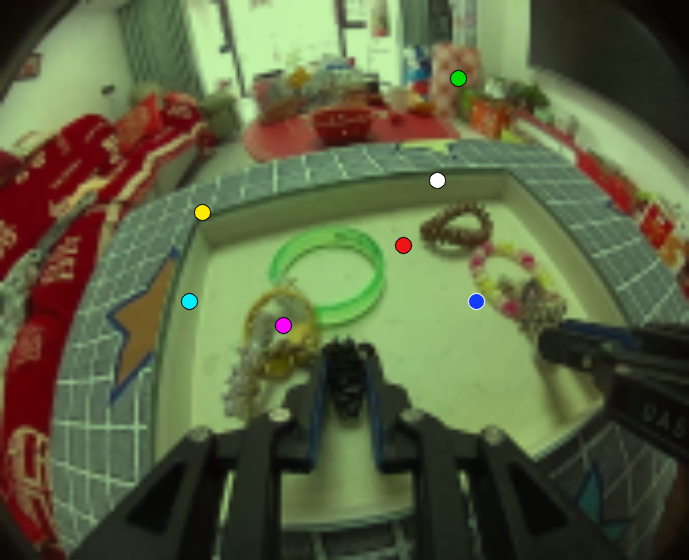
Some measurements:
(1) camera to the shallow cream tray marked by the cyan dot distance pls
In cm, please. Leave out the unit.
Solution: 16.5
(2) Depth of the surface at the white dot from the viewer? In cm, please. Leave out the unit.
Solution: 20.4
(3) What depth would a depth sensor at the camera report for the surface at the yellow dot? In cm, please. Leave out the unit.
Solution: 26.2
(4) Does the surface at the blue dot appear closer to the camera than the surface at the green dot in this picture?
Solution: Yep
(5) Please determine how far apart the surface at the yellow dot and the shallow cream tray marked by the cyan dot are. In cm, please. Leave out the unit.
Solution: 15.0
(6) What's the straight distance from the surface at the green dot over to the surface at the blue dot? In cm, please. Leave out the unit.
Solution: 255.4
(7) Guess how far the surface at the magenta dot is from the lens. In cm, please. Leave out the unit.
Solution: 15.9
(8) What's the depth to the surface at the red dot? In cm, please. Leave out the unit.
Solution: 19.1
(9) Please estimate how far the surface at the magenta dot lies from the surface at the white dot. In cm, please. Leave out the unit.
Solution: 17.1
